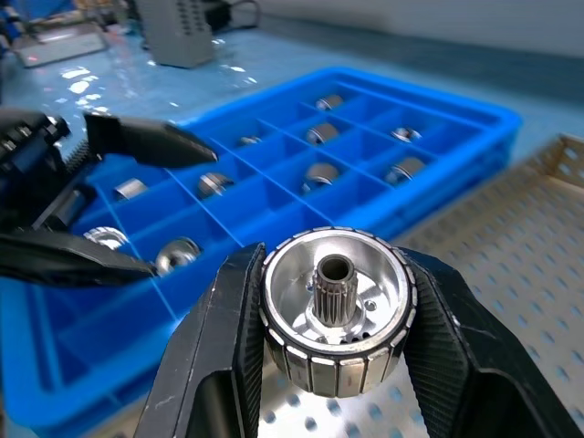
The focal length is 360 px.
### gripper aperture needed for the metal roller seen at (339, 296), in mm?
~33 mm

### i need the depth for the metal roller seen at (339, 296)
Report lengths in mm.
~77 mm

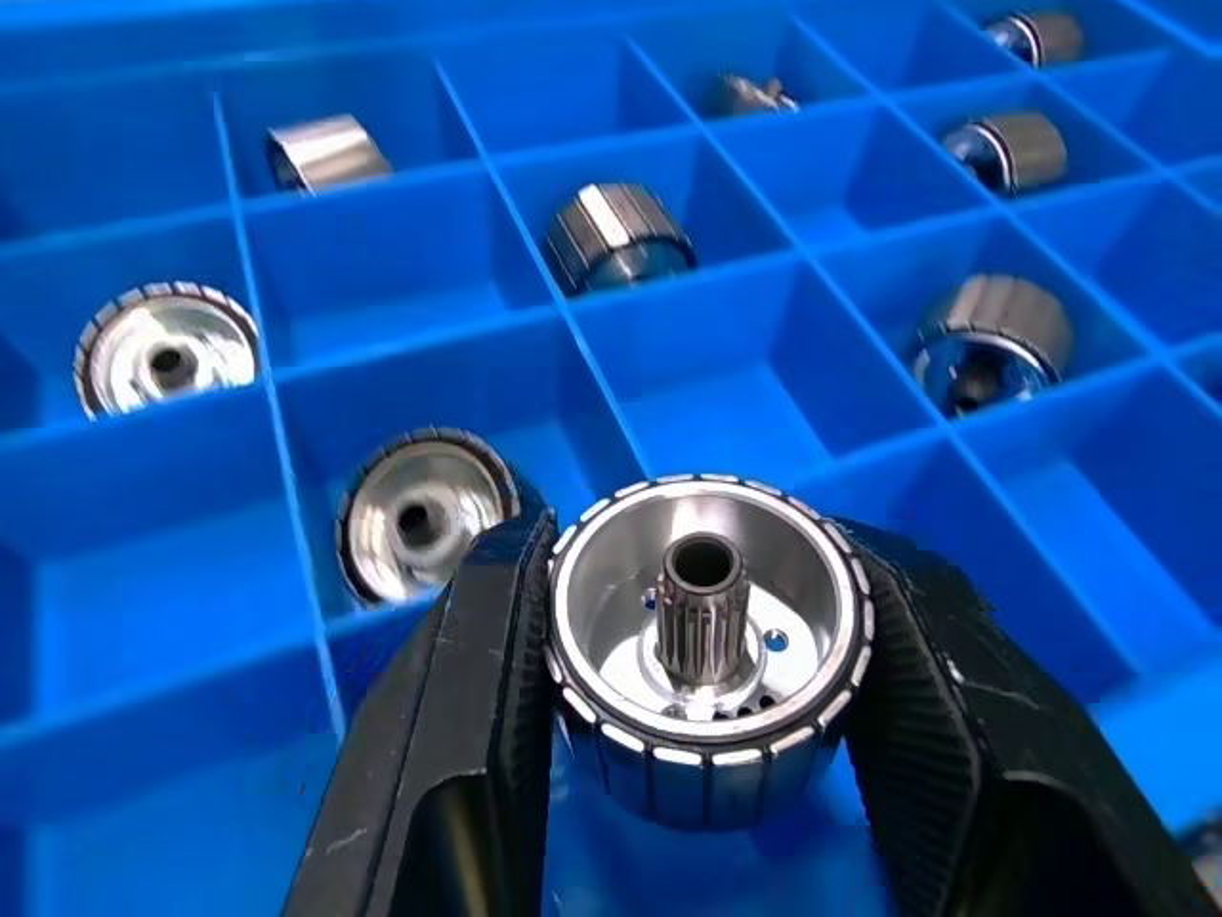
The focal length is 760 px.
### i need the depth for the metal roller seen at (715, 612)
Report lengths in mm.
~73 mm

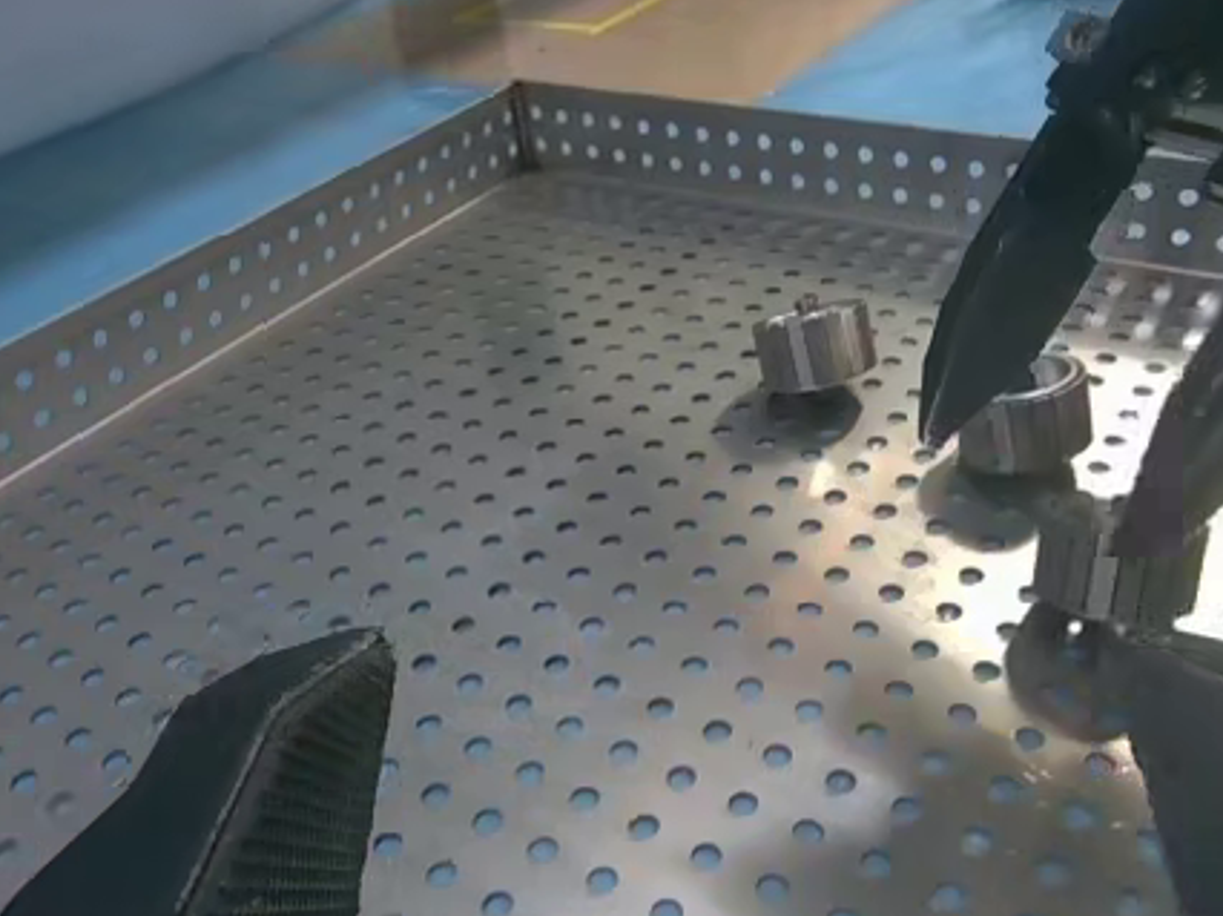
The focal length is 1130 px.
### i need the depth for the metal roller seen at (813, 348)
Report lengths in mm.
~338 mm

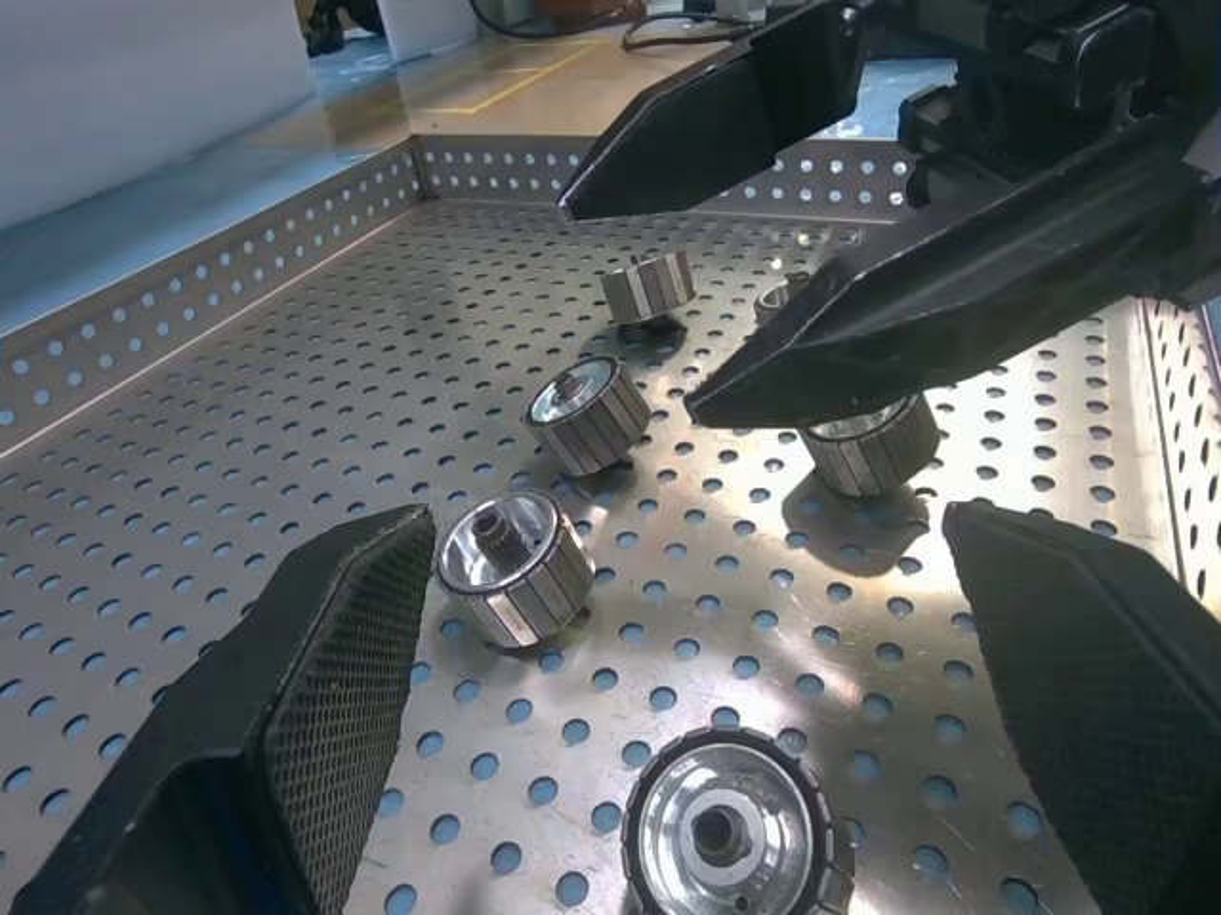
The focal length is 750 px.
### i need the depth for the metal roller seen at (586, 418)
Report lengths in mm.
~223 mm

